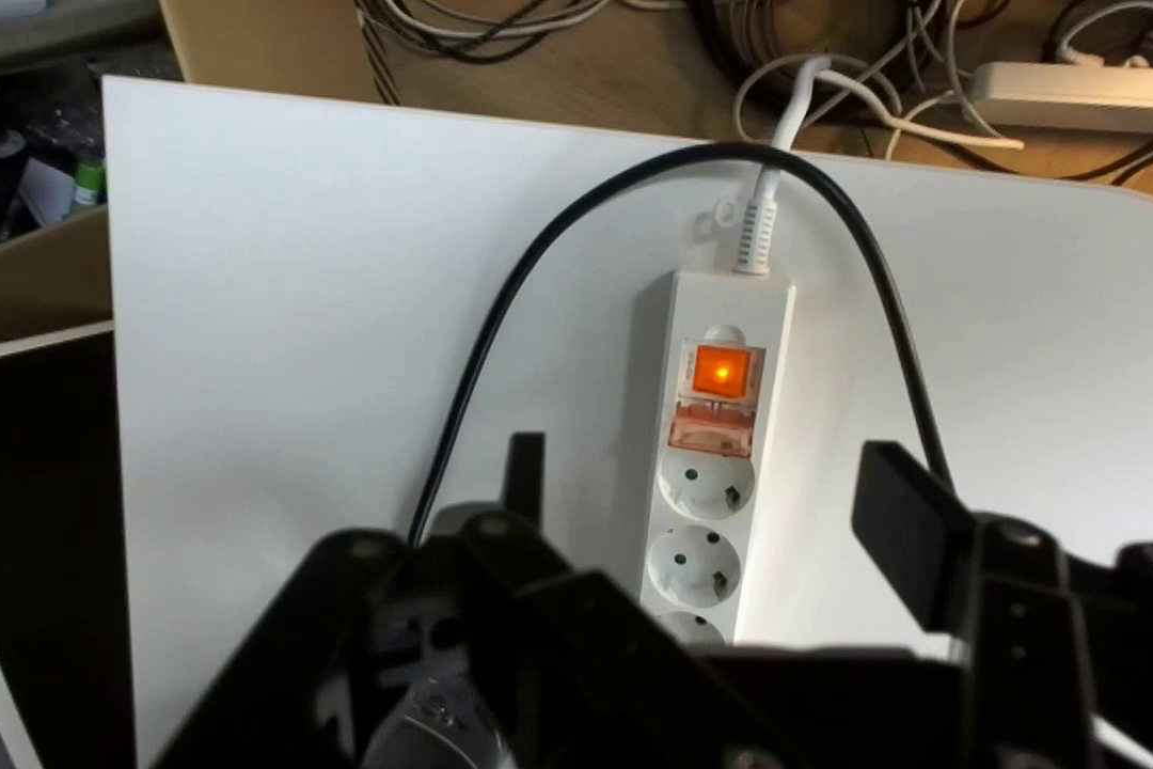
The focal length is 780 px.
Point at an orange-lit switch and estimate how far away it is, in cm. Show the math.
Pixel: (722, 361)
Edge pixels: (694, 368), (747, 375)
Size in the image = √((747 − 694)² + (375 − 368)²) = 53 px
Real size ≈ 2.2 cm
Depth = focal length × real size ÷ size in the image = 780 × 2.2 ÷ 53 = 32.4 cm
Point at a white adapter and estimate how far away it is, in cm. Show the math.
Pixel: (731, 308)
Edge pixels: (656, 451), (764, 464)
Size in the image = √((764 − 656)² + (464 − 451)²) = 109 px
Real size ≈ 4.6 cm
Depth = focal length × real size ÷ size in the image = 780 × 4.6 ÷ 109 = 32.9 cm
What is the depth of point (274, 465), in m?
0.433
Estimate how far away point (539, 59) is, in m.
1.027
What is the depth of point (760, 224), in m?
0.326
